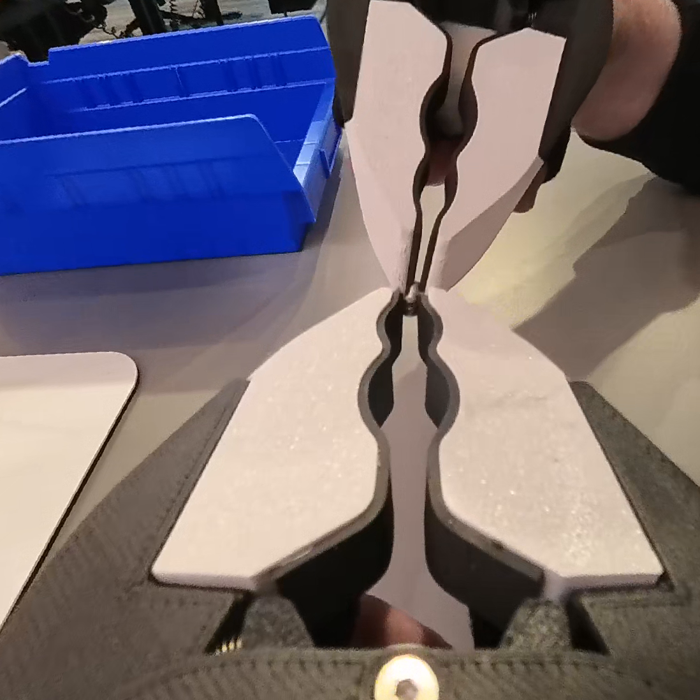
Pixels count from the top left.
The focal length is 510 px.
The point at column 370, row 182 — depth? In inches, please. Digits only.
6.0

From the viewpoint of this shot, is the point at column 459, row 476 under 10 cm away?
yes

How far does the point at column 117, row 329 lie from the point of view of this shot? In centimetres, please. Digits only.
35.1

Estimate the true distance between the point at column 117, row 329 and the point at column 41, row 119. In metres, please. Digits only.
0.293

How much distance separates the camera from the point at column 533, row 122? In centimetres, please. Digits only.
14.8

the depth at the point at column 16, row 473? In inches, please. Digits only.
10.9

